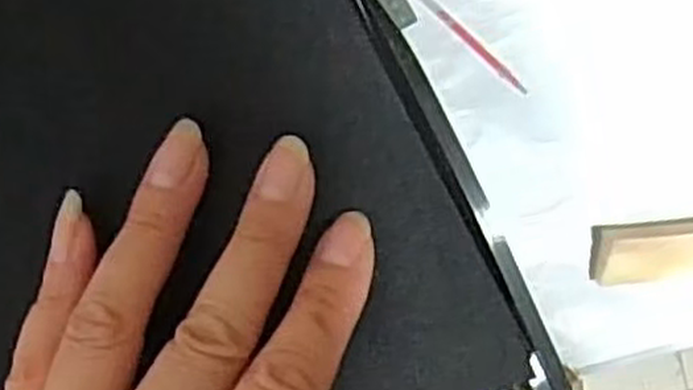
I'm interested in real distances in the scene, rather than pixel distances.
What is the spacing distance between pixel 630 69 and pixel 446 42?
11.5 cm

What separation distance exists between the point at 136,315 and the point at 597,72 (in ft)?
1.412

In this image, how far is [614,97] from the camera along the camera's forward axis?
1.884ft

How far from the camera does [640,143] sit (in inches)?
22.80

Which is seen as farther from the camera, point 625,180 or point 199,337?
point 625,180

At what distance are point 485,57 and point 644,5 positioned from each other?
0.103 meters

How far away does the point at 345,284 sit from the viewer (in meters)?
0.214

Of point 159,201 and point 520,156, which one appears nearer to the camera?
point 159,201

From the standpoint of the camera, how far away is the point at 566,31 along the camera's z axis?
56.7 centimetres

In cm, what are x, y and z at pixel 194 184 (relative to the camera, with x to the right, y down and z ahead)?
(-3.6, -0.2, 21.9)

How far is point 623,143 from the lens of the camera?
1.892ft

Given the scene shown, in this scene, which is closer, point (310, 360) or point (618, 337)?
point (310, 360)

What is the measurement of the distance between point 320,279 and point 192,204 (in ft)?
0.115

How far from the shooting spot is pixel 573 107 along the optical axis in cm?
57.0

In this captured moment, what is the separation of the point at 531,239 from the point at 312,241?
360 mm

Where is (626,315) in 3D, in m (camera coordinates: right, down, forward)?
(0.167, 0.072, 0.561)

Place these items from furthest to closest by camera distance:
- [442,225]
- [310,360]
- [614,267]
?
[614,267], [442,225], [310,360]

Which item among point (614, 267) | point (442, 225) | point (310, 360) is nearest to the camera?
point (310, 360)

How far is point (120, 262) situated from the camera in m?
0.207

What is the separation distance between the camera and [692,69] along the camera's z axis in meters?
0.581

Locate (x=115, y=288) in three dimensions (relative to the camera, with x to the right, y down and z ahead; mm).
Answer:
(-51, 21, 203)

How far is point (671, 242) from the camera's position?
550mm

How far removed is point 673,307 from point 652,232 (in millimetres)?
46
